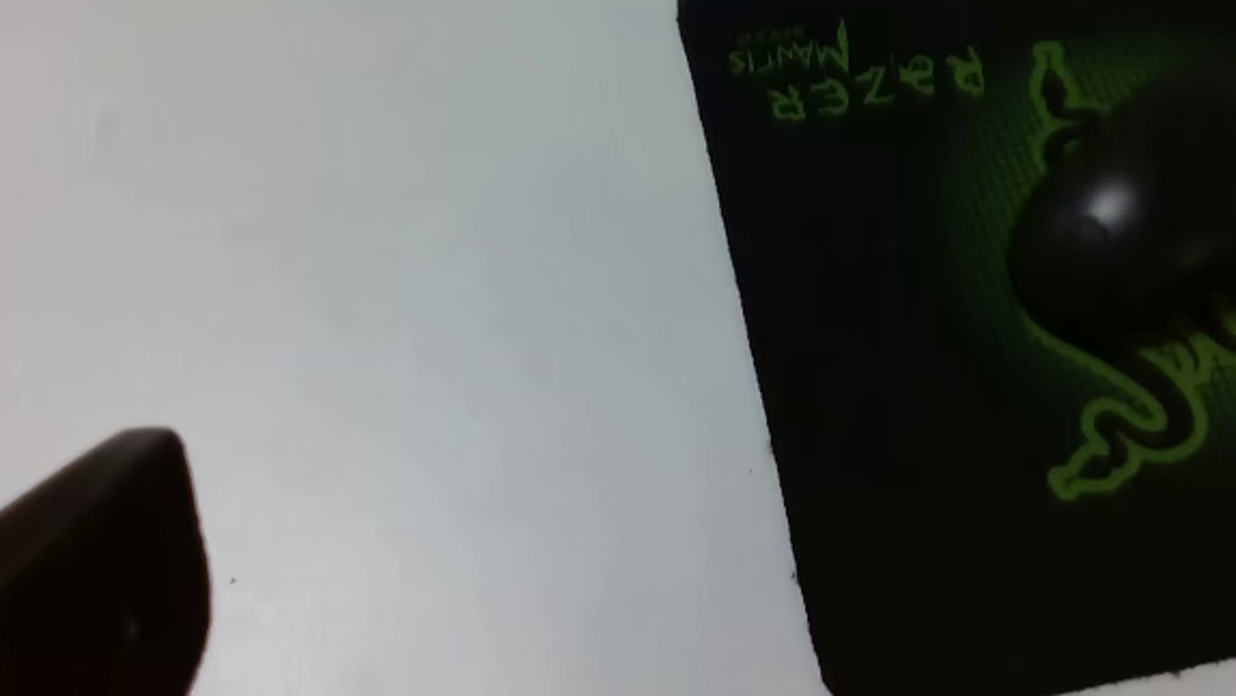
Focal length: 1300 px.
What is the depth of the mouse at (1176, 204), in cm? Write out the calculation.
Actual size ≈ 5.9 cm
Opposite edges: (1122, 105), (1224, 290)
Size in the image = √((1224 - 1122)² + (290 - 105)²) = 211 px
Distance from the camera = focal length · actual size / size in the image = 1300 · 5.9 / 211 = 36.4 cm
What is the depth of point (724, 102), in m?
0.42
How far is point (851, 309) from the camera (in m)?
0.38
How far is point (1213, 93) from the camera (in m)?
0.38
